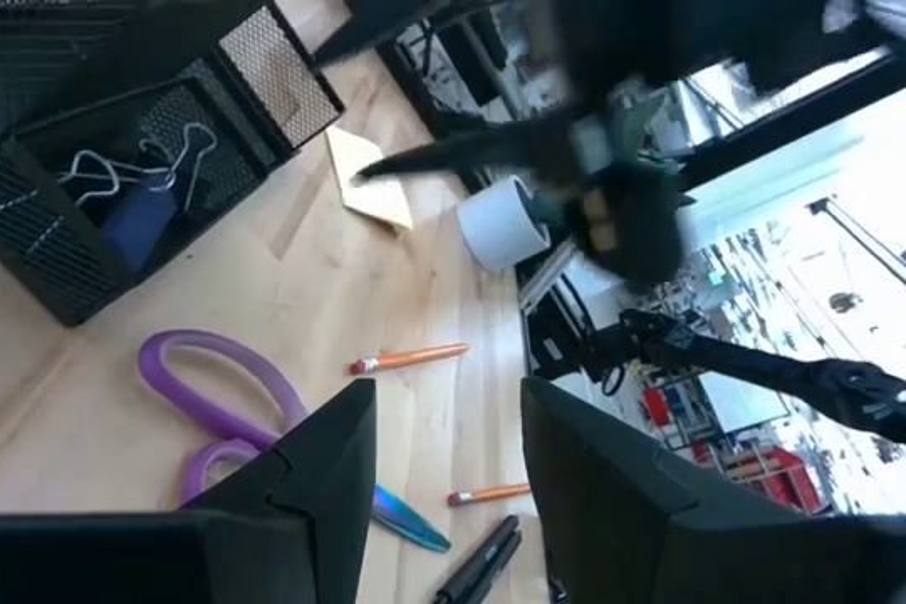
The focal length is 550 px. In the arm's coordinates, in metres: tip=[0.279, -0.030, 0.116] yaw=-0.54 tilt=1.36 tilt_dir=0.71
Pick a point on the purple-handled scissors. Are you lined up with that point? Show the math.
Purple-handled scissors: pixel (222, 403)
Going straight down, the gripper lands at: (61, 562)
Offset right in the picture ~ 0.034 m
Offset up in the picture ~ 0.080 m
Picture right, in the arm's axes = (cos(yaw), sin(yaw)) = (cos(-0.54), sin(-0.54)) = (0.858, -0.514)
Picture up, in the arm's axes = (-sin(yaw), cos(yaw)) = (0.514, 0.858)
Move = offset right * picture right + offset up * picture up = 0.034 * (0.858, -0.514) + 0.080 * (0.514, 0.858) = (0.070, 0.051) m
New position = tip + move = (0.279, -0.030) + (0.070, 0.051) = (0.349, 0.021) m
Length of the move = sqrt(0.070**2 + 0.051**2) = 0.087 m
Lined up (within 0.02 m)? 0.087 >= 0.02, so no
